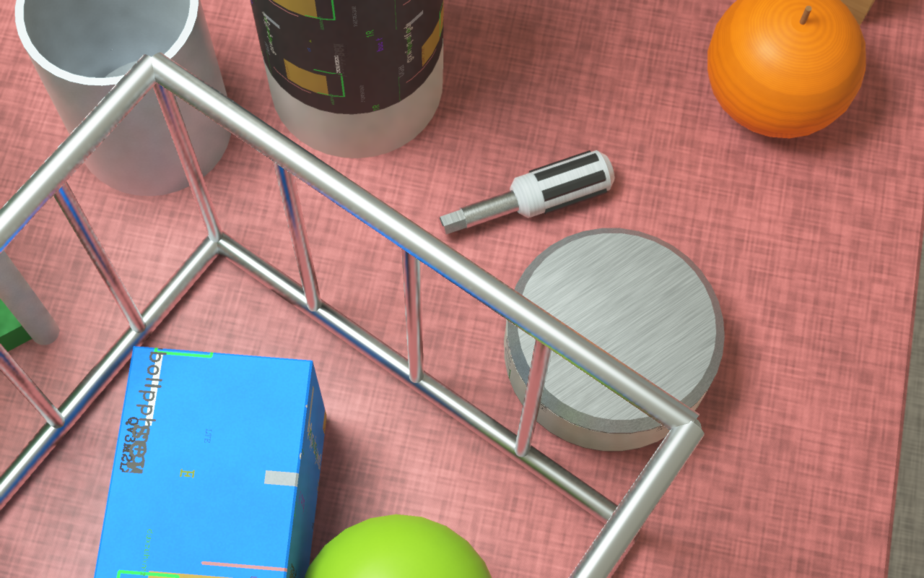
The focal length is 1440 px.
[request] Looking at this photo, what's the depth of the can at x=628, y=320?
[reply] 55.8 cm
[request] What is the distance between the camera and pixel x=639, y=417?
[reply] 54.4 cm
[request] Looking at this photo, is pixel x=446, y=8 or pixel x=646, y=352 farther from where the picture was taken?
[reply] pixel x=446, y=8
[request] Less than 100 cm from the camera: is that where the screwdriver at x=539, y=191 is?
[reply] yes
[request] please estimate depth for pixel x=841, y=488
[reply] 57.1 cm
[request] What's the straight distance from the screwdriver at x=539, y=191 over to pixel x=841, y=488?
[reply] 17.0 cm
